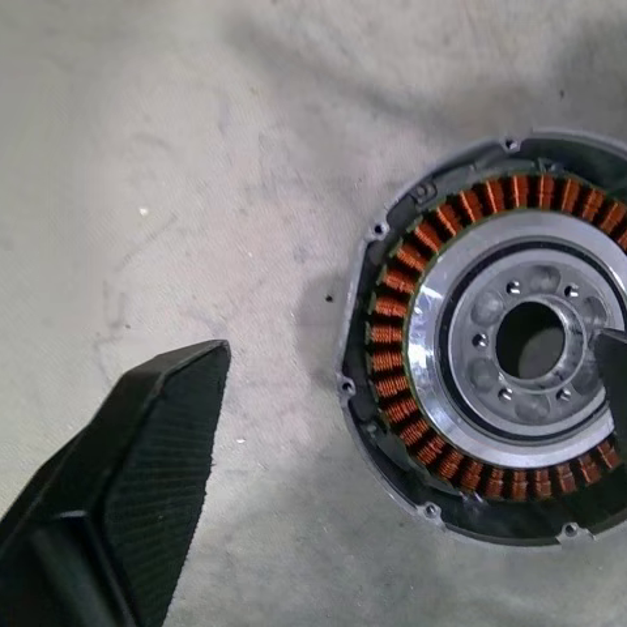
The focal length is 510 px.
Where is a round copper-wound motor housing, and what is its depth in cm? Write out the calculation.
Location: (544, 241)
Edges: (423, 517), (625, 146)
Span in pixels = sqrt((625 - 423)^2 + (517 - 146)^2) = 422 px
True span: about 9.4 cm
Depth = focal length * true span / span in pixels = 510 * 9.4 / 422 = 11.4 cm
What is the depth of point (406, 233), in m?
0.12
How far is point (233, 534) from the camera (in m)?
0.14
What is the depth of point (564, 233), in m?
0.12
